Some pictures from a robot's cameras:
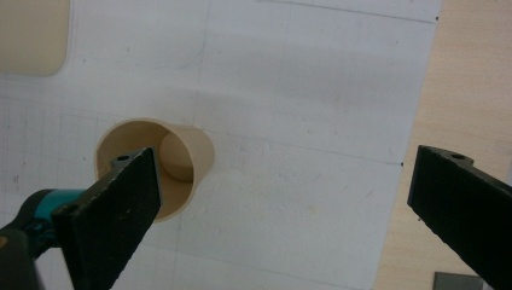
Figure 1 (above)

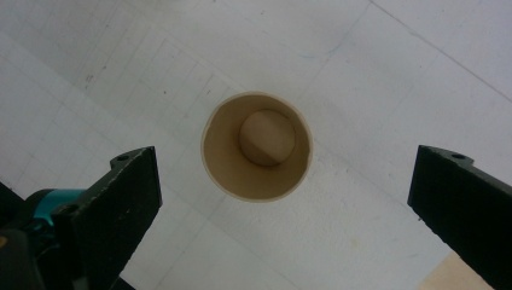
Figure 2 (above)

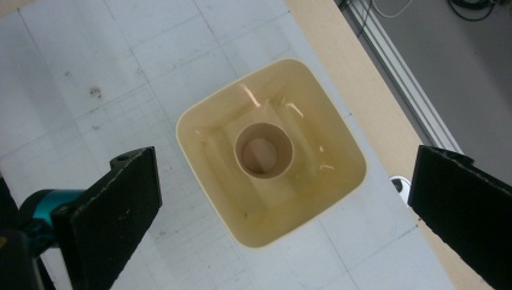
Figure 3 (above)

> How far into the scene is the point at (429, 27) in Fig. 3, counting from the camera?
113.4 cm
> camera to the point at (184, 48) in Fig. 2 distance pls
24.8 cm
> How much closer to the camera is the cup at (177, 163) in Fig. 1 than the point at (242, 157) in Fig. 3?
13.7 cm
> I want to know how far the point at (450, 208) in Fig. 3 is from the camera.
7.7 cm
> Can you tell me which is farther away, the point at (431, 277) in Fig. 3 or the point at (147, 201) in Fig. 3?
the point at (431, 277) in Fig. 3
